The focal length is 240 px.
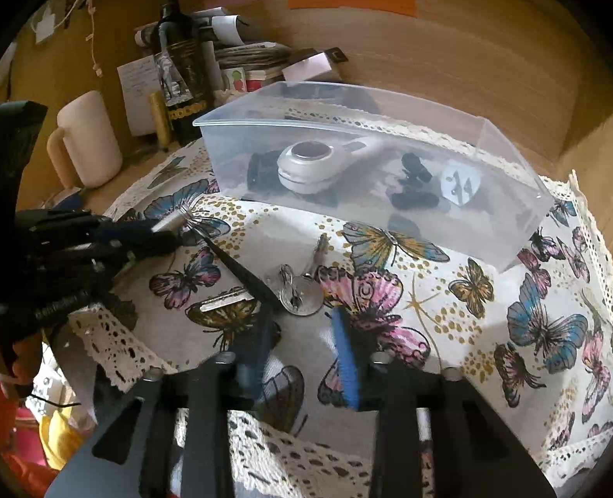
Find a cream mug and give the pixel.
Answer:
[88,141]

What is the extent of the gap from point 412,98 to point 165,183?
0.284m

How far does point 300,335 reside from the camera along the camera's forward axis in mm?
120

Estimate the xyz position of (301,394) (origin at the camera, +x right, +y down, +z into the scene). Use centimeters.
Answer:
(-0.2, 6.9, 9.9)

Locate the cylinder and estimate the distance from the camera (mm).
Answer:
(171, 221), 156 mm

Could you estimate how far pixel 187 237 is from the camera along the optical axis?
169 millimetres

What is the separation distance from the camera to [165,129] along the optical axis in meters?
0.317

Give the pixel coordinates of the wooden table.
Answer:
(482, 67)

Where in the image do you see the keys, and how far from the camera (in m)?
(297, 290), 0.137 m

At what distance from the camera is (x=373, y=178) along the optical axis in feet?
0.460

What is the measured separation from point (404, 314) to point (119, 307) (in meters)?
0.186

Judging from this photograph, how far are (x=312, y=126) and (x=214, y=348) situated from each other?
5.32 inches

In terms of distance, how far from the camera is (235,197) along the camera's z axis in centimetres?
19.8

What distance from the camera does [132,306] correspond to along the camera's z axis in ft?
0.416

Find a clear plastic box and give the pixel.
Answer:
(513,230)

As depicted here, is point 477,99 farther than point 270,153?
Yes

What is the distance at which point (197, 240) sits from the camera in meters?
0.168

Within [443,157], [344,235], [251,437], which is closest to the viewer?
[251,437]

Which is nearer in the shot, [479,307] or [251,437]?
[251,437]

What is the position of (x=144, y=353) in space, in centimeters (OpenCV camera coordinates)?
(-9.4, 6.0, 10.6)

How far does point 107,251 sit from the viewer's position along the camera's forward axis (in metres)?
0.102

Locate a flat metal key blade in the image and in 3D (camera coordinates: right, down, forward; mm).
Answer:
(224, 300), at (-49, 31, 134)

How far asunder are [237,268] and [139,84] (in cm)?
39.9
